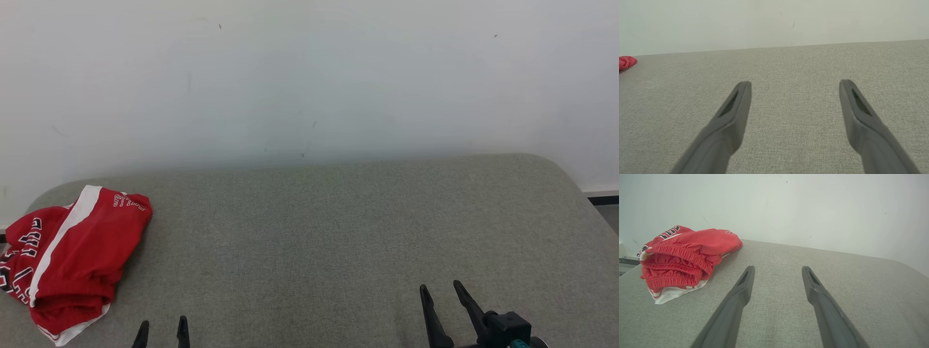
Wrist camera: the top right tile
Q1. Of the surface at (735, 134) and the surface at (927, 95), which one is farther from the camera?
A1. surface at (927, 95)

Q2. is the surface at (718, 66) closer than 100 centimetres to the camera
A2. Yes

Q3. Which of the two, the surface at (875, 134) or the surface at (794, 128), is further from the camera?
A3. surface at (794, 128)

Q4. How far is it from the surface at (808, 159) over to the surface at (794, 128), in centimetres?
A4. 4.7

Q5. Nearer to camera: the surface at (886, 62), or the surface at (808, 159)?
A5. surface at (808, 159)

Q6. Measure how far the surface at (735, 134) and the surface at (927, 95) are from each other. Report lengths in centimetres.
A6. 27.4

